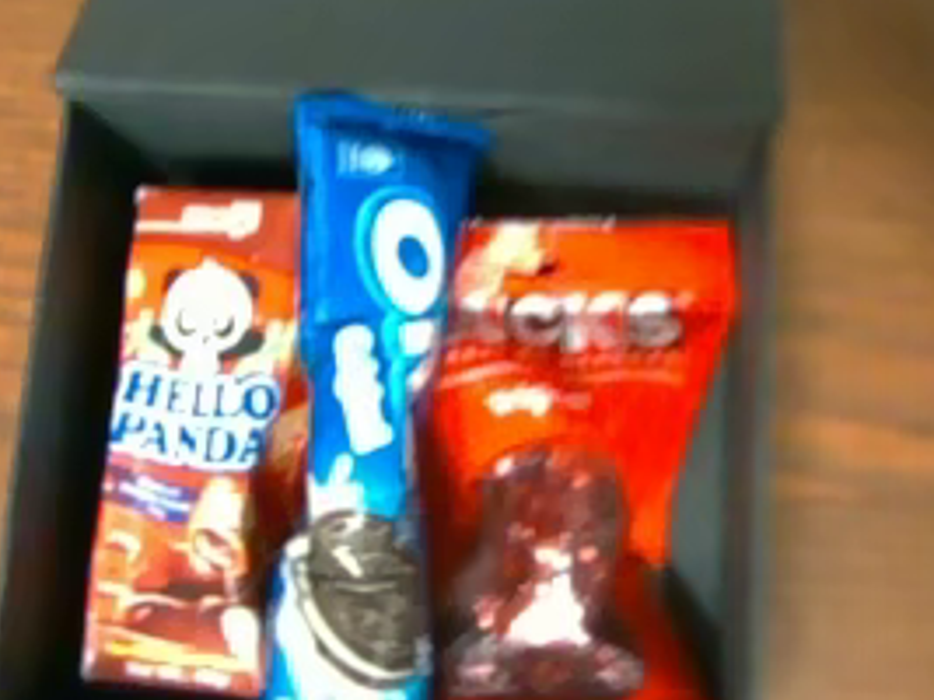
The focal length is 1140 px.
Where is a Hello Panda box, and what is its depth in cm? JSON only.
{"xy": [204, 428], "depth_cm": 31.5}
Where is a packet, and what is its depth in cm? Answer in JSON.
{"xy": [592, 295], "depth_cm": 32.9}
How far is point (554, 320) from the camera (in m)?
0.328
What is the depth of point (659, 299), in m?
0.330
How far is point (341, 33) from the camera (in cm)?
31.9
